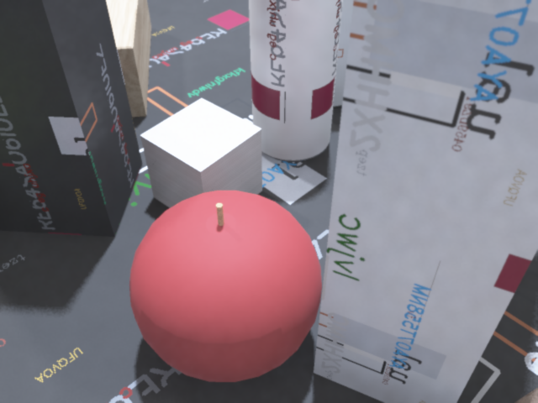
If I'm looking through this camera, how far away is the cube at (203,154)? The z-distance from the camera to the cube at (203,154) is 290 millimetres.
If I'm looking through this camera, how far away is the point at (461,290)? The z-distance from the camera to the point at (461,290) is 173 millimetres.
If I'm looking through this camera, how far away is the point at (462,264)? The z-distance from the camera to the point at (462,264) is 165 millimetres.
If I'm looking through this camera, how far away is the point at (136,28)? The z-distance from the camera to the point at (136,28) is 388 millimetres.
